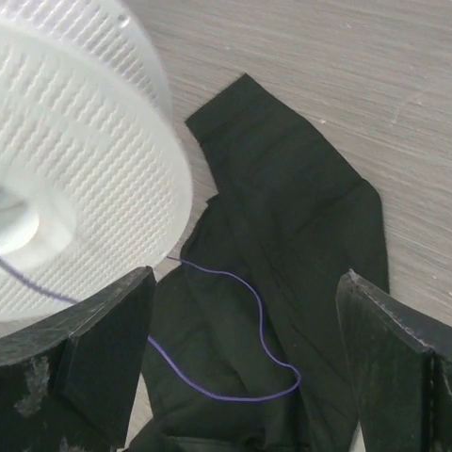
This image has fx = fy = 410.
Which direction, left or right, would a camera pan that heads toward the white spool located at 47,138? Answer: Left.
If the hand sits mid-frame, which side of it, right or left, has more room to spare because of the white spool located at 47,138? Answer: Right.
